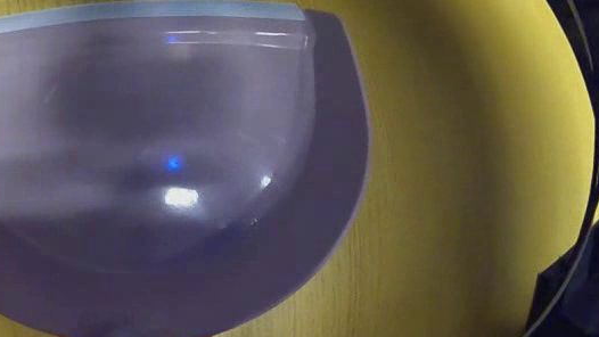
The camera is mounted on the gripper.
Query: Estimate depth: the lilac dustpan @ (132,158).
Result: Around 14.3 cm
Query: Report the depth value at pixel (103,72).
Result: Around 13.6 cm
Query: How far does pixel (273,165) lie from the point of view of this shot?
Result: Around 17.0 cm
